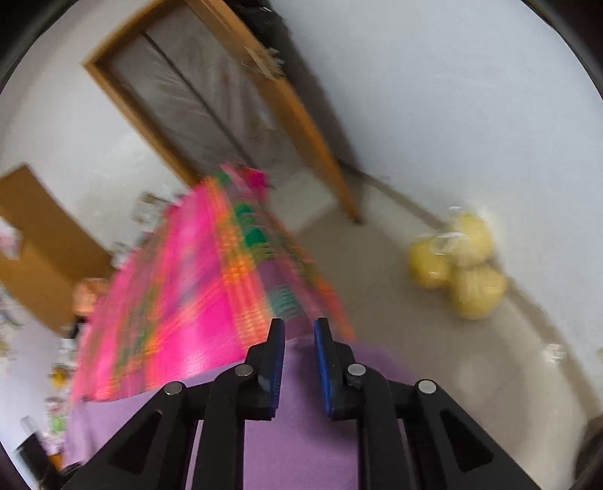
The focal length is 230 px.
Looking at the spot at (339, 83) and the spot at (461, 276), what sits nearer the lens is the spot at (461, 276).
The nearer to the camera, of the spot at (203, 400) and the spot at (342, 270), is the spot at (203, 400).
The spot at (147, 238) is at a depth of 57.0 cm.
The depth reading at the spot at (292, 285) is 17.5 cm.
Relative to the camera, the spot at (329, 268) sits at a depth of 105.7 cm.
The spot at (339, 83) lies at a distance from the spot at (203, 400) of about 111.2 cm.
